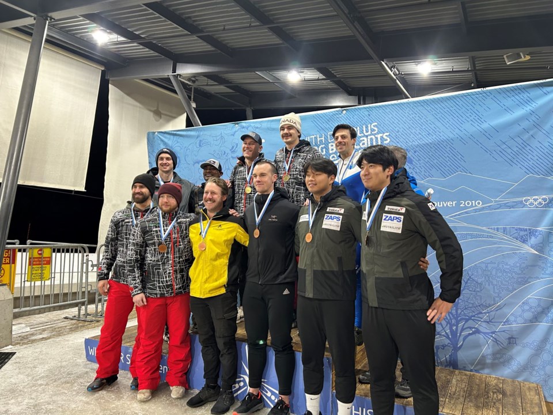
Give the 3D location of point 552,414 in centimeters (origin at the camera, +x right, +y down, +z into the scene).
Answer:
(199, 149, 270)

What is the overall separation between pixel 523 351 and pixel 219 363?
2.38m

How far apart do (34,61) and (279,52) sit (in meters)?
3.28

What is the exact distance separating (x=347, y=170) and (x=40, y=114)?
16.6 ft

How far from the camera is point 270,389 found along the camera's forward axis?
8.91 feet

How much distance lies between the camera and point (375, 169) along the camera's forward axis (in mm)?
2100

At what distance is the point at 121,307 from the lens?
3.06 m

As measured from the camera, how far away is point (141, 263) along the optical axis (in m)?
2.95

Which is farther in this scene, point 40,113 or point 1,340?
point 40,113

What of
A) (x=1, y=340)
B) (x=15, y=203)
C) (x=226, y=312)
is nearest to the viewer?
(x=226, y=312)

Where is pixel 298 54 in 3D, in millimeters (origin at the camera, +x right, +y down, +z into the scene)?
(338, -2329, 5707)

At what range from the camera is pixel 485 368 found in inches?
121

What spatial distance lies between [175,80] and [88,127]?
1672mm

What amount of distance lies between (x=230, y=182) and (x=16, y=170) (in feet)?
8.97

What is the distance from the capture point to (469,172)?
3254 mm

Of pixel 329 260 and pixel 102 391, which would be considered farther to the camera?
pixel 102 391

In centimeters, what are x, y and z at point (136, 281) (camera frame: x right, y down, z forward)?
(-106, 56, 284)

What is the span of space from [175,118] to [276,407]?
653cm

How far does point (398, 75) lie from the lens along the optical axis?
21.0ft

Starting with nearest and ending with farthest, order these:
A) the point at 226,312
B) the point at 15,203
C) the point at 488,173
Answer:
the point at 226,312 → the point at 488,173 → the point at 15,203

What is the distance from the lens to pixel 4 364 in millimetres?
3611

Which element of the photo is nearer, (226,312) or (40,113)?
(226,312)

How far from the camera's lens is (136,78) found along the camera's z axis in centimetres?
657
